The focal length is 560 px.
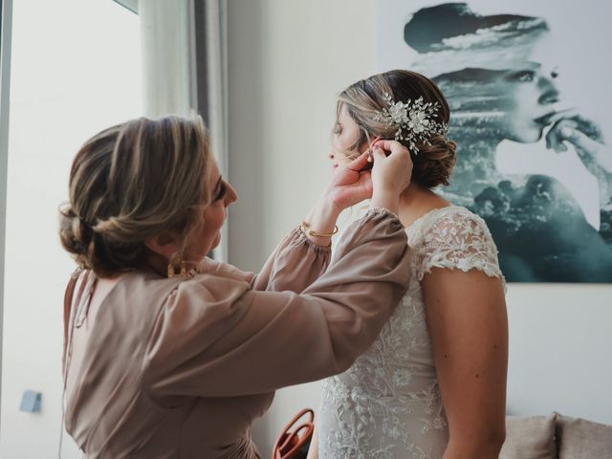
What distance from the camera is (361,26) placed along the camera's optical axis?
8.66 ft

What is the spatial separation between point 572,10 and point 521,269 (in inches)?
42.6

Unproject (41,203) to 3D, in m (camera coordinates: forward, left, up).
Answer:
(2.32, 1.09, 0.11)

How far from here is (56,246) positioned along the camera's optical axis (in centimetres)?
240

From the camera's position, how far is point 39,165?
228 cm

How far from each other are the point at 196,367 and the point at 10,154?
1.68 meters

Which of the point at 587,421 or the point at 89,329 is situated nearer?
the point at 89,329

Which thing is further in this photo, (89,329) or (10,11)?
(10,11)

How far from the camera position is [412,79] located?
130 cm

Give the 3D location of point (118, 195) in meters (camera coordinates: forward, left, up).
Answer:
(0.90, 0.30, 0.05)

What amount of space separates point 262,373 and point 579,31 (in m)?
2.11

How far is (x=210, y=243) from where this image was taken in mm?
1054

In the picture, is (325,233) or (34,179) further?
(34,179)

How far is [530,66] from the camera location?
2357 mm

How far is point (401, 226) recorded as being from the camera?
3.50 ft

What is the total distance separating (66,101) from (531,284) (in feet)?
6.89

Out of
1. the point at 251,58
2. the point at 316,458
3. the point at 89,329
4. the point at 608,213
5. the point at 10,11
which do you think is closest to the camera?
the point at 89,329

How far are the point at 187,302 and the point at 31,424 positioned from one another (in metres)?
1.87

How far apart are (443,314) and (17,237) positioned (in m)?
1.82

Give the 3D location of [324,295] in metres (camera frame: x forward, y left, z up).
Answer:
(0.99, -0.03, -0.11)

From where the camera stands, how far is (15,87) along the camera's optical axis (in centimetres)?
205

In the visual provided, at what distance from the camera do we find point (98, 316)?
3.01ft

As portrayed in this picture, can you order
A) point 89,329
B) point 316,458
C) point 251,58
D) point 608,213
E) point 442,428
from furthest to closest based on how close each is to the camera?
point 251,58 → point 608,213 → point 316,458 → point 442,428 → point 89,329
